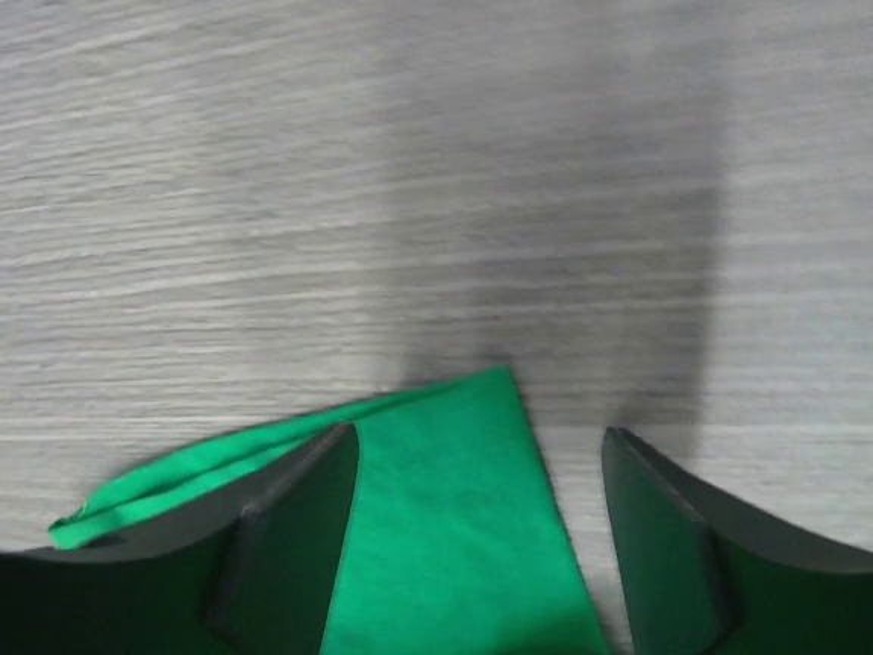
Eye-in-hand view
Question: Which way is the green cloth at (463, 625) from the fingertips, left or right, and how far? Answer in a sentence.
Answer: The horizontal offset in the image from the tool tip to the green cloth is 0.005 metres left.

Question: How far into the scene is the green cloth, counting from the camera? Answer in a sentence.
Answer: As far as I can tell, the green cloth is 0.184 metres from the camera.

